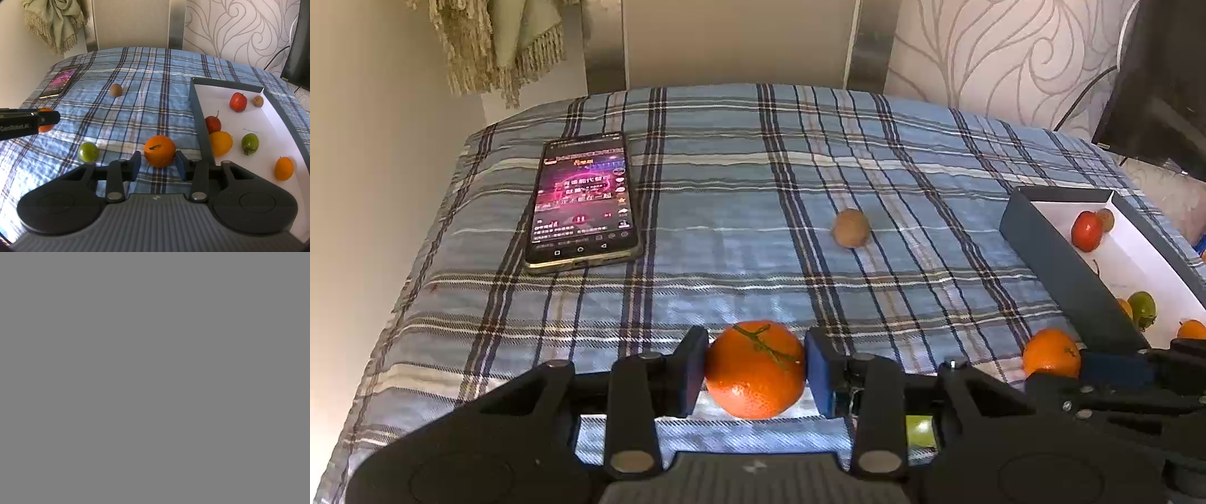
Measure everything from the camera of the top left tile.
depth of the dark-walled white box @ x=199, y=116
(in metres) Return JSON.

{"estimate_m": 0.184}

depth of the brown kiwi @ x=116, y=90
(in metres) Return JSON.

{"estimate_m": 0.258}

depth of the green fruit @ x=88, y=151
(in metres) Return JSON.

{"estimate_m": 0.161}

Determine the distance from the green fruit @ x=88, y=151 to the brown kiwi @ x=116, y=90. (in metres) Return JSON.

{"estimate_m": 0.135}

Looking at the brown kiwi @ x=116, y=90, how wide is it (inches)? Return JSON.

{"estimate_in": 1.0}

